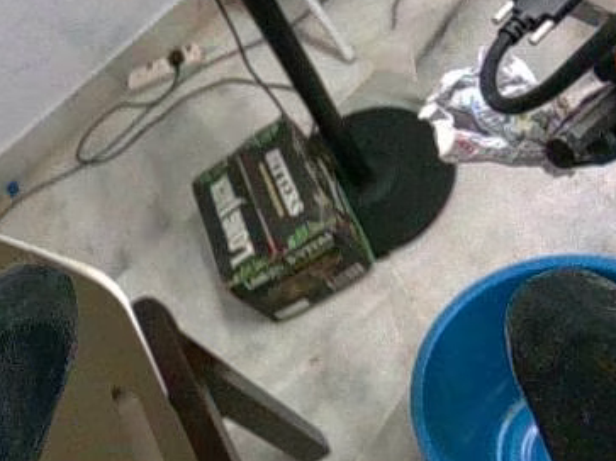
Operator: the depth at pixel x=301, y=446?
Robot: 85.9 centimeters
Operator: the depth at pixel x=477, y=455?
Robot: 75.3 centimeters
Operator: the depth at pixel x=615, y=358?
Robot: 7.8 centimeters
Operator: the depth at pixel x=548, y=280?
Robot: 10.1 centimeters
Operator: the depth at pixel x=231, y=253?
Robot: 96.5 centimeters
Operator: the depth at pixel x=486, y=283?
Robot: 69.0 centimeters
